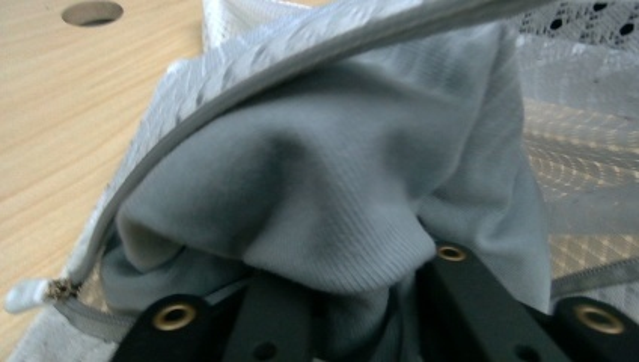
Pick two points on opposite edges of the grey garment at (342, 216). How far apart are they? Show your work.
Actual size ≈ 13.1 cm
Edges: (103, 272), (531, 173)
Size in the image = √((531 − 103)² + (272 − 173)²) = 439 px
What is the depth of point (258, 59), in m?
0.07
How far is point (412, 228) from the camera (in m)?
0.07
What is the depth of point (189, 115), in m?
0.07
